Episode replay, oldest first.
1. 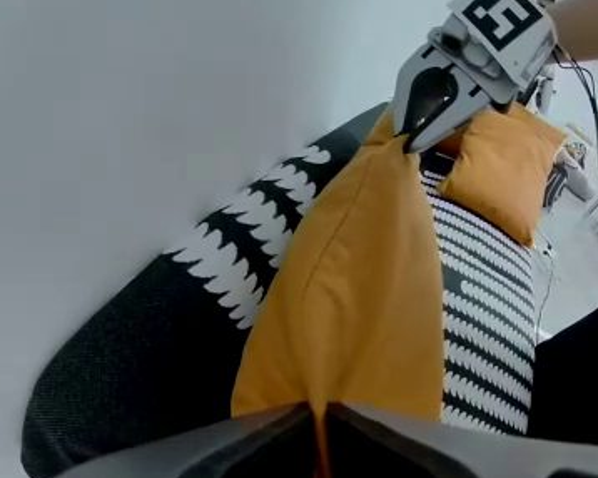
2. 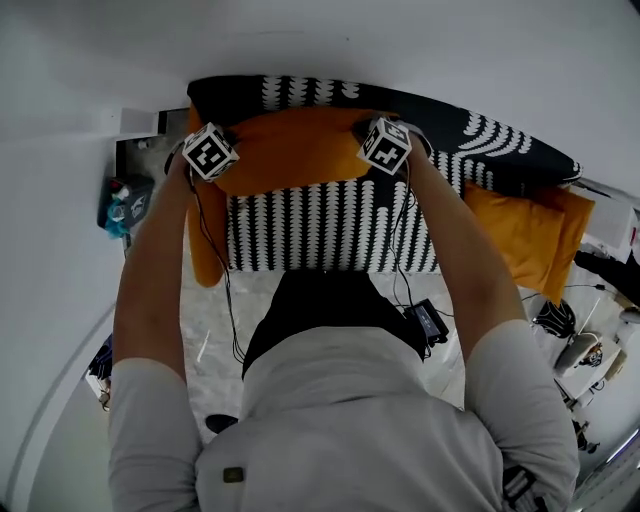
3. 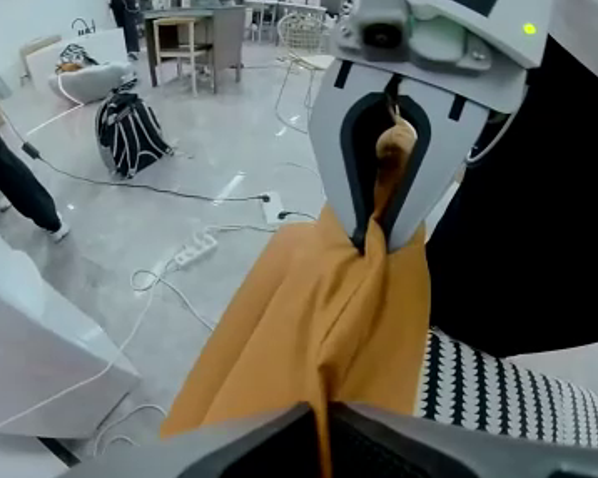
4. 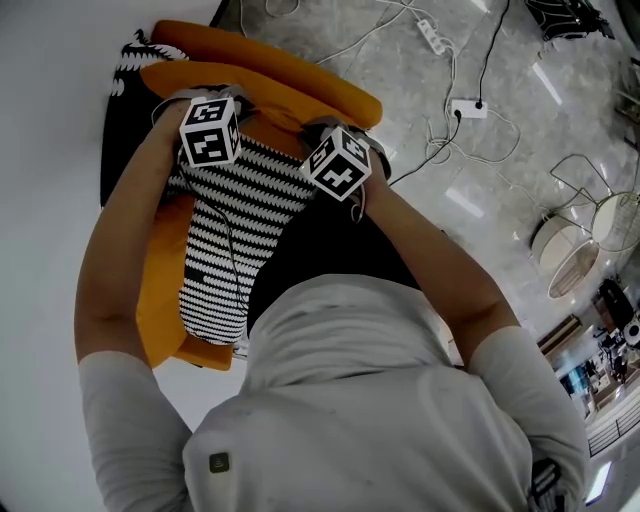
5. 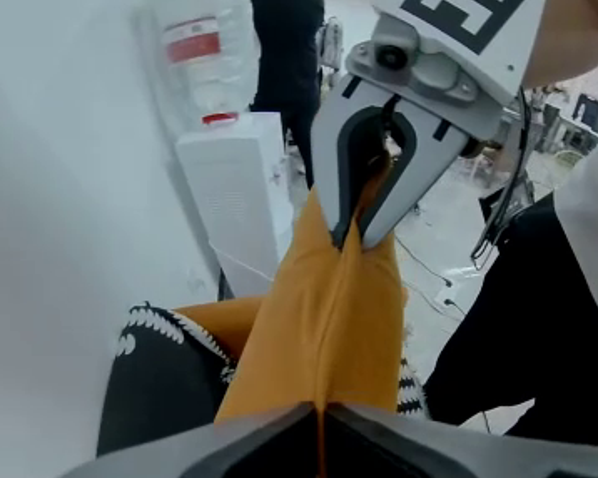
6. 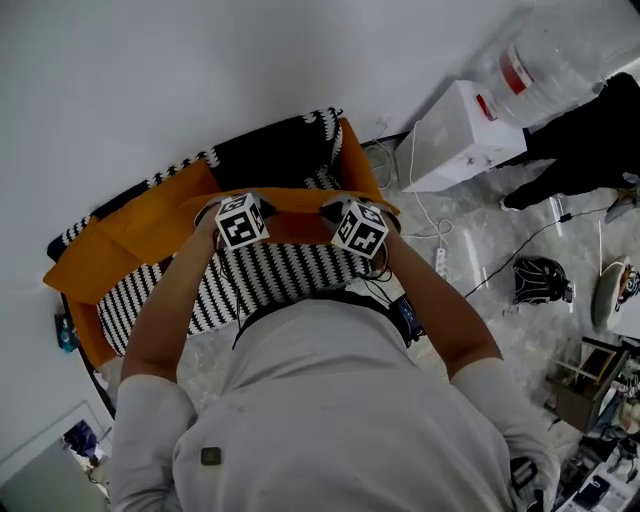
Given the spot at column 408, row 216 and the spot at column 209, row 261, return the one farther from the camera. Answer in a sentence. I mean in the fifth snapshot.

That would be the spot at column 408, row 216.

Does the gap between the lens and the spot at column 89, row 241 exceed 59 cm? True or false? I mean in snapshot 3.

True.

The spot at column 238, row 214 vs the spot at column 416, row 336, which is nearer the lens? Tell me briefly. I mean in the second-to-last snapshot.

The spot at column 238, row 214, I think.

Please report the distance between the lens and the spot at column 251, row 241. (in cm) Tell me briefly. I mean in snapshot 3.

110.7 cm from the camera.

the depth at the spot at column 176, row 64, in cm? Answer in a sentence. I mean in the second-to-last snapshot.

Its depth is about 63.6 cm.

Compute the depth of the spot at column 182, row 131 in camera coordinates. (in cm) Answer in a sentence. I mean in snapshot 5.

I'd estimate 84.8 cm.

